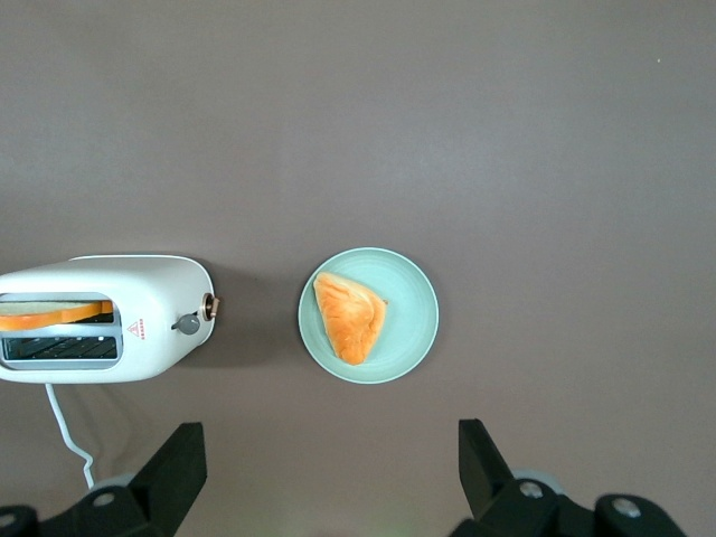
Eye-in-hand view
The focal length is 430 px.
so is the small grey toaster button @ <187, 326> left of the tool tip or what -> Yes
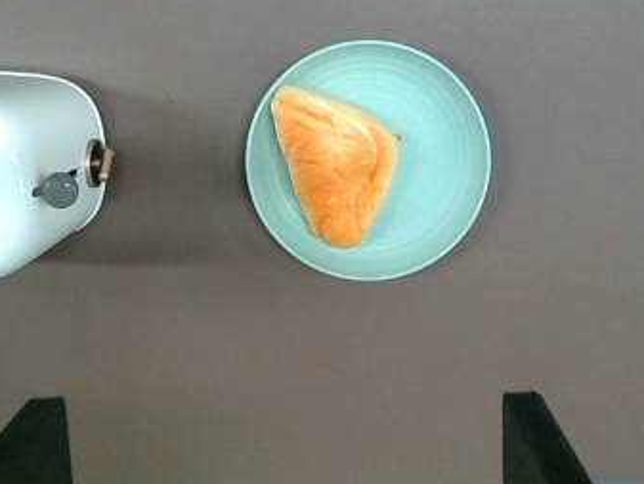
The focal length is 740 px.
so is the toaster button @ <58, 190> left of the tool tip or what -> Yes
